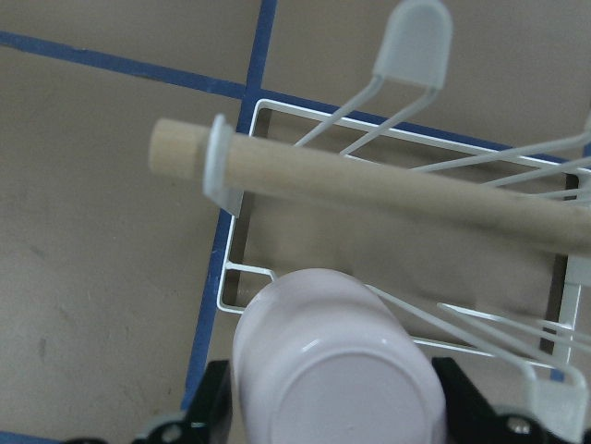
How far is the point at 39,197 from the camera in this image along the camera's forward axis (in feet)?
0.87

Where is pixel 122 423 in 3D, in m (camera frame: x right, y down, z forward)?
(-0.107, 0.123, 0.263)

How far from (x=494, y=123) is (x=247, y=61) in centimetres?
17.1

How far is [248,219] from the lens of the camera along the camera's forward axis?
0.27 m

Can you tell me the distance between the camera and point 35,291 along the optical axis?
10.30 inches

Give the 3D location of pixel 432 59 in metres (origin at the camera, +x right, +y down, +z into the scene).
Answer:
(0.038, -0.045, 0.120)

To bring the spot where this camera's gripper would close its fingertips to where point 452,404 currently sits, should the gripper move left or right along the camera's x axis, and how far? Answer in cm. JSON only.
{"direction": "right", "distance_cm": 3.4}

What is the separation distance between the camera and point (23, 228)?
0.862ft

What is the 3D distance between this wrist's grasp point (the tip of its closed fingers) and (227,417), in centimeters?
4.0

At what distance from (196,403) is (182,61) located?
0.22 metres

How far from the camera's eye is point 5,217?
0.859ft

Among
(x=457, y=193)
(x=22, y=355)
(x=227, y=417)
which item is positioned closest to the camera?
(x=457, y=193)

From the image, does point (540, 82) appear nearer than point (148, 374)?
No

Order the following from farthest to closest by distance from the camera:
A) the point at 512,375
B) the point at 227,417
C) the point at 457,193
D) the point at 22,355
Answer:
the point at 512,375 → the point at 22,355 → the point at 227,417 → the point at 457,193

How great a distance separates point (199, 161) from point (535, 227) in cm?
8.2

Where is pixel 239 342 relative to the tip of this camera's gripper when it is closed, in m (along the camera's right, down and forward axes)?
(-0.035, -0.010, 0.010)

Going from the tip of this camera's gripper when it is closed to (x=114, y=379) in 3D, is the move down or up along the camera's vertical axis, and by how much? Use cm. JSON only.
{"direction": "down", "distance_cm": 3.9}

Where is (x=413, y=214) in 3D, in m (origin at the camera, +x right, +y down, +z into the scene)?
(0.028, -0.002, 0.103)

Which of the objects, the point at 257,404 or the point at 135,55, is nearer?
the point at 257,404

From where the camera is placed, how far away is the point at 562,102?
29.7 centimetres

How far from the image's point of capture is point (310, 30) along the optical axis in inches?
11.16

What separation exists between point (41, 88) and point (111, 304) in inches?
5.58

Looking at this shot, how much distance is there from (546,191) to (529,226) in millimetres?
222

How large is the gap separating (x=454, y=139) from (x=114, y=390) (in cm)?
27.1

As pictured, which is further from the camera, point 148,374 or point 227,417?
point 148,374

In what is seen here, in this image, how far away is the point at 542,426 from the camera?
0.345 ft

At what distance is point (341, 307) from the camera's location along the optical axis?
0.13 m
